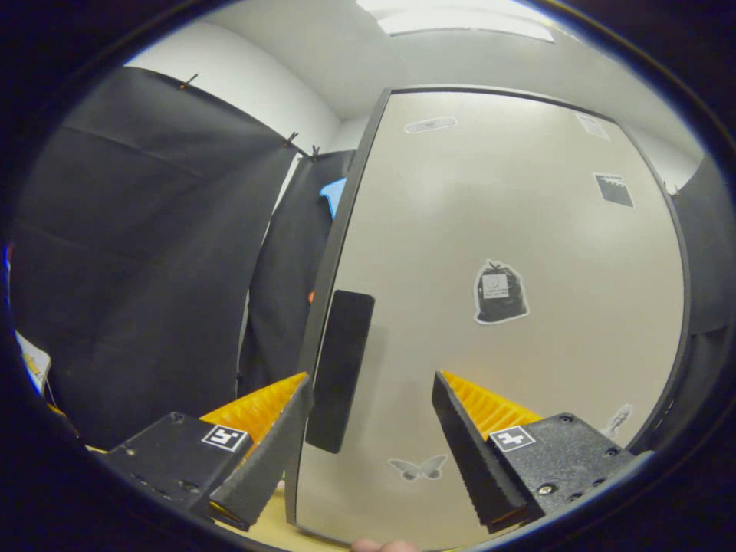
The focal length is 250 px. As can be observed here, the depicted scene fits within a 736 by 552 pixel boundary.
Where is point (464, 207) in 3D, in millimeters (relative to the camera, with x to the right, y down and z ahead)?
(77, -63, 181)

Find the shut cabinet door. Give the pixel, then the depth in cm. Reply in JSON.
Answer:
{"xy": [530, 245], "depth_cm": 15.6}

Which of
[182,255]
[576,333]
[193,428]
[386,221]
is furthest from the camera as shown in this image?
[182,255]

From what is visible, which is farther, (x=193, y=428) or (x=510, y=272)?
(x=510, y=272)

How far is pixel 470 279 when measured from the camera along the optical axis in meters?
0.17

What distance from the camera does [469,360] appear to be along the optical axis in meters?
0.15

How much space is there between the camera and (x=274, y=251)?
745 mm

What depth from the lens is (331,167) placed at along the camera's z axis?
2.883 ft

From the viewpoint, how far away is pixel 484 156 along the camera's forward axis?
0.19 metres

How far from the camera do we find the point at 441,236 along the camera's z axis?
18.0cm

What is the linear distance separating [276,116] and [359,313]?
1907mm

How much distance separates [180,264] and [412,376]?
60.6cm

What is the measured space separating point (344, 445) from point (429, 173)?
27.5 cm

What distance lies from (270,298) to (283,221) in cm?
30.2

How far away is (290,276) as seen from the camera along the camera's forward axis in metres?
0.72

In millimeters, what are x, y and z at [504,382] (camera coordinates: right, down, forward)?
(95, 84, 137)

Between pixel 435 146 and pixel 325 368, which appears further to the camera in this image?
pixel 435 146

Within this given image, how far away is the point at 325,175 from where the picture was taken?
34.20 inches
